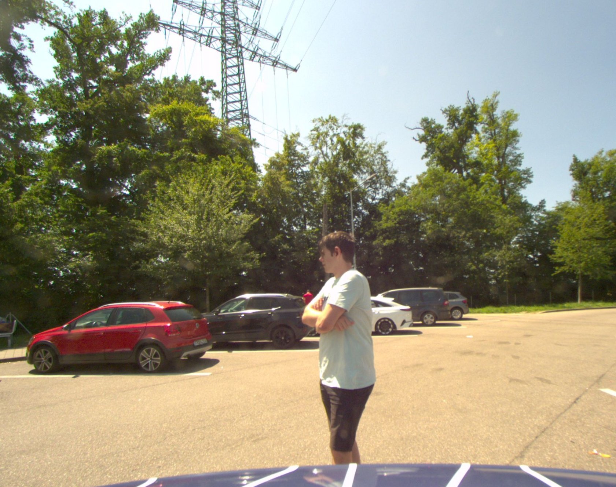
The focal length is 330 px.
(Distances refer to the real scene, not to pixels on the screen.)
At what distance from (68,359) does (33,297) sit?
709 inches

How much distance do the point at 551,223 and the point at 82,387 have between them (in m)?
42.2

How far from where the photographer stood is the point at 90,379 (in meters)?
7.51

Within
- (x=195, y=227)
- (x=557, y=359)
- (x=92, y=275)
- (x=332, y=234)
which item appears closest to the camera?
(x=557, y=359)

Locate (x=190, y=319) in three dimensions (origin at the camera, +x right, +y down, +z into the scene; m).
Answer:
(-2.61, 1.78, 7.91)

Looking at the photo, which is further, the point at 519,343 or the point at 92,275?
the point at 92,275

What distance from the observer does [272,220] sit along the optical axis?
25.0m

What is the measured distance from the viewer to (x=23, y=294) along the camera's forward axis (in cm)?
2026

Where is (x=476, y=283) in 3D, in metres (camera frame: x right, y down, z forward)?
(16.37, 3.74, 29.90)

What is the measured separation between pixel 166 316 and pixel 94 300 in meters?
17.4

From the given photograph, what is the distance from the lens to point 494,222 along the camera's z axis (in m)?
26.6

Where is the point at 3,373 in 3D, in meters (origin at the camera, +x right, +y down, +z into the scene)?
(-7.02, 3.12, 8.52)

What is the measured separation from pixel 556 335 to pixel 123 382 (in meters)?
12.7

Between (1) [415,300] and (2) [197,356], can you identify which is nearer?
(2) [197,356]

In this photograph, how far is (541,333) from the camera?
1063cm

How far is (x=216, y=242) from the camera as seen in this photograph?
54.6 feet

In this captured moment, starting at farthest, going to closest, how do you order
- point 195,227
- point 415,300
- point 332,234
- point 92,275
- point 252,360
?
1. point 332,234
2. point 92,275
3. point 195,227
4. point 415,300
5. point 252,360

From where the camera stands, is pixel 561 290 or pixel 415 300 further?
pixel 561 290

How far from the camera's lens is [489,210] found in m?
30.1

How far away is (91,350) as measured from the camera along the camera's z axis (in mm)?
7366

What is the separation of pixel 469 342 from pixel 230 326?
7234 mm

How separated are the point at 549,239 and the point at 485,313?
67.9 feet

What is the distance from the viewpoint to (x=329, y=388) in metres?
1.88
